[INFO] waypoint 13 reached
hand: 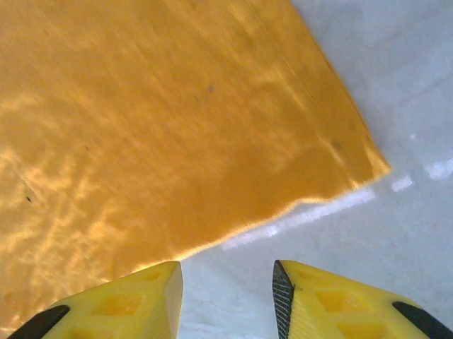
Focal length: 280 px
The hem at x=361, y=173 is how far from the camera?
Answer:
around 137 millimeters
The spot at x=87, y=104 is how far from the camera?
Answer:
around 170 millimeters
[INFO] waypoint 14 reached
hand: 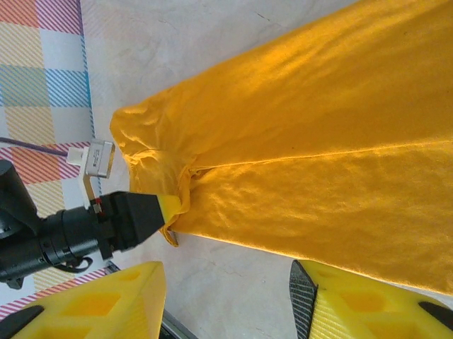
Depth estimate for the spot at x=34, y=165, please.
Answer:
around 633 millimeters
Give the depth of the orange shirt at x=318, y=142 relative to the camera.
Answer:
around 239 millimeters
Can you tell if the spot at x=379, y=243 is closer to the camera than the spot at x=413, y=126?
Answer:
no
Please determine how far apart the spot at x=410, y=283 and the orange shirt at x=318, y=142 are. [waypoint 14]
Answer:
around 127 millimeters
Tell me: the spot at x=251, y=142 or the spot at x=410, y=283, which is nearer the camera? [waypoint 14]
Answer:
the spot at x=410, y=283
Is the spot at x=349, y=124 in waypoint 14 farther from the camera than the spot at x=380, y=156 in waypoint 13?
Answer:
yes
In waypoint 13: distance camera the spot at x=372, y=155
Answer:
around 132 millimeters
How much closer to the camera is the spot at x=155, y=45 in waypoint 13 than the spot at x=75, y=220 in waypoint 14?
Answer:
154 millimeters
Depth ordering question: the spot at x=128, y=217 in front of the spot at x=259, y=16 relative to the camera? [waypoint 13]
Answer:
no
